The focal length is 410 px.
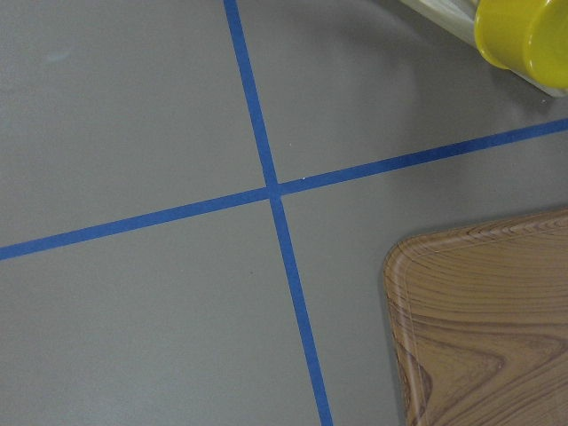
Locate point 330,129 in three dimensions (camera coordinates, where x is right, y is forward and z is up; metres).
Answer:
(0.038, 0.341, 0.071)

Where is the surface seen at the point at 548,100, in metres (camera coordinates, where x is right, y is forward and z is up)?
(0.224, 0.347, 0.097)

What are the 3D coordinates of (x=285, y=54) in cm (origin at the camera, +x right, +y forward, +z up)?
(0.1, 33.5, 13.0)

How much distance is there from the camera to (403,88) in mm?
341

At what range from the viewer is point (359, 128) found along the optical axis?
0.34 meters

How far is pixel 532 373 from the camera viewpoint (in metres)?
0.35

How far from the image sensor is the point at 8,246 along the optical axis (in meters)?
0.34

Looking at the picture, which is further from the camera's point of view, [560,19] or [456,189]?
[456,189]

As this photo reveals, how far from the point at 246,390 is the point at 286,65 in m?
0.28

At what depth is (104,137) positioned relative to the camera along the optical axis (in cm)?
33.2

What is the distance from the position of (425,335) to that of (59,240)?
31.1cm

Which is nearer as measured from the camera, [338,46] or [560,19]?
[560,19]

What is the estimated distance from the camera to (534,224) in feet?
1.12

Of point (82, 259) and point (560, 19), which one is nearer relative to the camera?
point (560, 19)

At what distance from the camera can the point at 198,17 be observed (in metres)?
0.33

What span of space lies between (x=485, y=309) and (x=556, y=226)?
3.57 inches

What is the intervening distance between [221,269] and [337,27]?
0.724 feet

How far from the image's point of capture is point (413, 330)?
0.34 meters

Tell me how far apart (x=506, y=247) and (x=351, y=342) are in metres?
0.15

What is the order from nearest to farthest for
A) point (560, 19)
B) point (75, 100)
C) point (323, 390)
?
point (560, 19) < point (75, 100) < point (323, 390)

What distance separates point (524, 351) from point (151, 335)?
31.3 centimetres

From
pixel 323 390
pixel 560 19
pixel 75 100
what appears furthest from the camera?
pixel 323 390

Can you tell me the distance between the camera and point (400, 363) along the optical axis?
0.35 metres
